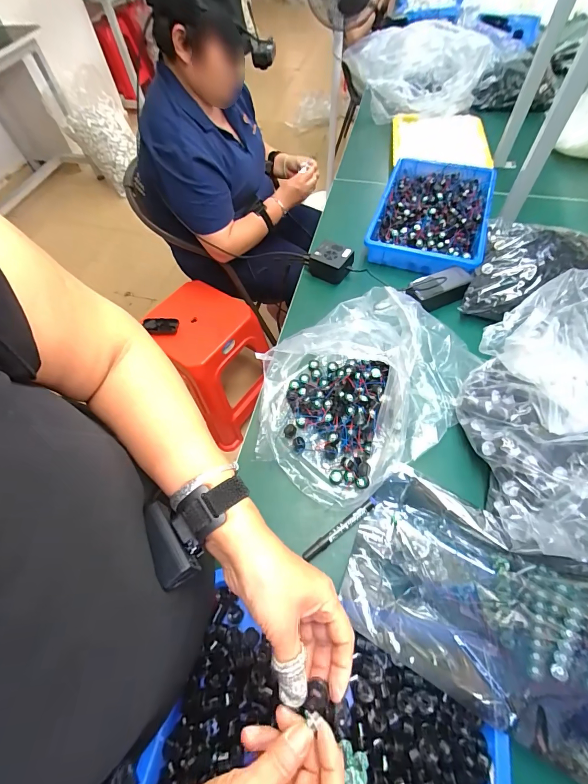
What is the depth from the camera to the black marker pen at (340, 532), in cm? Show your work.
Edges: (303, 559), (373, 502)
Actual span across the view ≈ 13.1 cm
Span in pixels = √((373 - 303)² + (559 - 502)²) = 90 px
Focal length ≈ 350 px
Depth = focal length · actual span / span in pixels = 350 · 13.1 / 90 = 50.9 cm
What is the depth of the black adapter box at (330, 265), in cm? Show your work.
Edges: (309, 255), (350, 270)
Actual span across the view ≈ 9.8 cm
Span in pixels = √((350 - 309)² + (270 - 255)²) = 44 px
Depth = focal length · actual span / span in pixels = 350 · 9.8 / 44 = 78.0 cm
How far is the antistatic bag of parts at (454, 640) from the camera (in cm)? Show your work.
Edges: (392, 476), (587, 783)
Actual span across the view ≈ 44.3 cm
Span in pixels = √((587 - 392)² + (783 - 476)²) = 364 px
Depth = focal length · actual span / span in pixels = 350 · 44.3 / 364 = 42.6 cm
